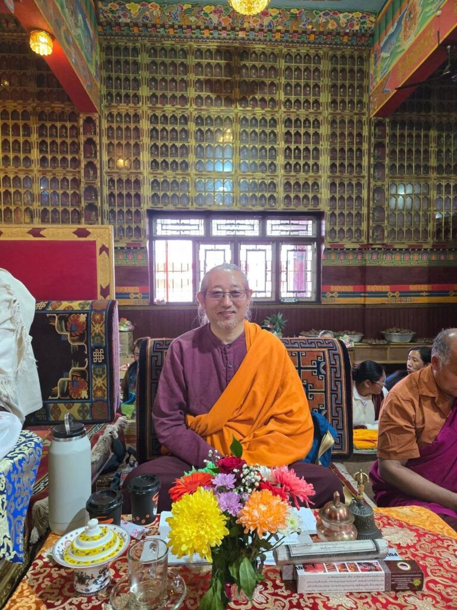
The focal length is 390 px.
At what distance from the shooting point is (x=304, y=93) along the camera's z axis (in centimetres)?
555

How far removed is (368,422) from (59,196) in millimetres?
4736

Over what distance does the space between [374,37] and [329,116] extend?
1128 millimetres

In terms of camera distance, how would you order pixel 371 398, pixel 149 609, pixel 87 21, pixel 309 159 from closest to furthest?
pixel 149 609 → pixel 371 398 → pixel 87 21 → pixel 309 159

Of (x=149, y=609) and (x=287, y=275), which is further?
(x=287, y=275)

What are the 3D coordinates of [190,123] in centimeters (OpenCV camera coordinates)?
(-53, -251, 544)

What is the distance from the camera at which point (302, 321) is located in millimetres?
5738

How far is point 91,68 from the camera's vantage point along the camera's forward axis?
4.83 metres

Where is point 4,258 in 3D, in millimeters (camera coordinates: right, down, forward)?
(-1422, -293, 2494)

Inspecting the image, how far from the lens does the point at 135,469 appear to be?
62.7 inches

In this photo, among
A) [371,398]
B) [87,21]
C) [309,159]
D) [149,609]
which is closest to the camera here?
[149,609]

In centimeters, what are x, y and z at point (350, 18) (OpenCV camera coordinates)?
(162, -381, 523)

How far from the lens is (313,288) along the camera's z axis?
5883mm

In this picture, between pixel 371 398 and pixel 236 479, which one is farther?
pixel 371 398

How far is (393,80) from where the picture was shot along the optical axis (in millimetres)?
4766

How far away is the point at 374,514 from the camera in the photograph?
1241 millimetres

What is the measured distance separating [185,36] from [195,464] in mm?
5663

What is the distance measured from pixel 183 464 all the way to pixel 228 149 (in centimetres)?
485

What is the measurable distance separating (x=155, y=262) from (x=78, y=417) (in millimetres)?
3724

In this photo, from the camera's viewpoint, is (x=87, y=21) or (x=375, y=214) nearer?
(x=87, y=21)

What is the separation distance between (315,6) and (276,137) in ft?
5.41

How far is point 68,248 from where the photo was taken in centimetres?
251

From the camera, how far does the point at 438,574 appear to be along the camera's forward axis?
96 cm
